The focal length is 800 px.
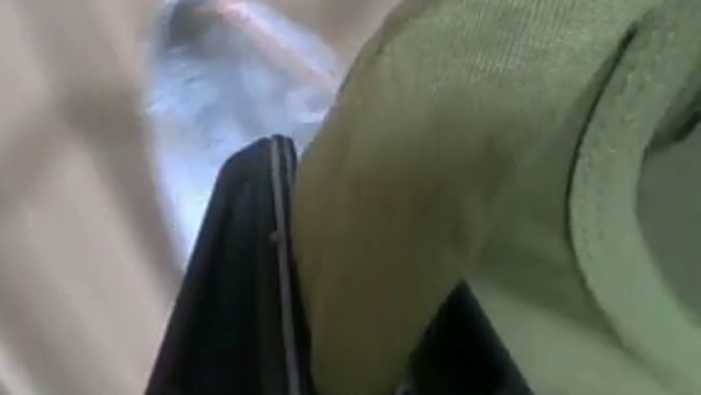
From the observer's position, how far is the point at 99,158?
0.730 meters

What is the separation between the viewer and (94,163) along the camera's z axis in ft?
2.394

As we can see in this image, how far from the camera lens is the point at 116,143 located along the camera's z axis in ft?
2.410

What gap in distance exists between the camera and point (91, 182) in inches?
29.13
